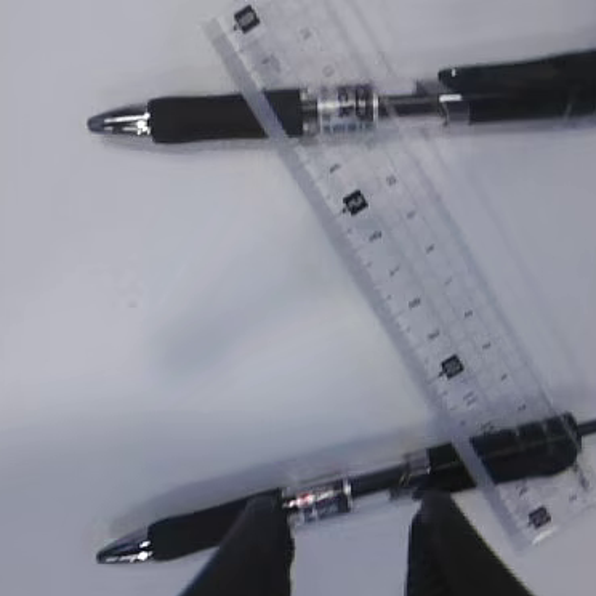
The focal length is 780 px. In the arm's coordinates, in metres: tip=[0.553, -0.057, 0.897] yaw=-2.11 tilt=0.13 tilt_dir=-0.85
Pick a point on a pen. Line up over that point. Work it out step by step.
Pen: at (356, 483)
Where the gripper would land: (321, 332)
Error right in the picture ≈ 0.010 m
Error up in the picture ≈ -0.042 m
Picture right, in the arm's axes = (cos(yaw), sin(yaw)) = (cos(-2.11), sin(-2.11)) = (-0.513, -0.858)
Picture up, in the arm's axes = (-sin(yaw), cos(yaw)) = (0.858, -0.513)
Move = error right · picture right + error up · picture up = 0.010 · (-0.513, -0.858) + (-0.042) · (0.858, -0.513) = (-0.041, 0.013) m
Target = tip + move = (0.553, -0.057) + (-0.041, 0.013) = (0.512, -0.044) m
Distance to move = √((-0.041)² + 0.013²) = 0.043 m
Lined up before the move (within 0.02 m)? 0.043 ≥ 0.02, so no
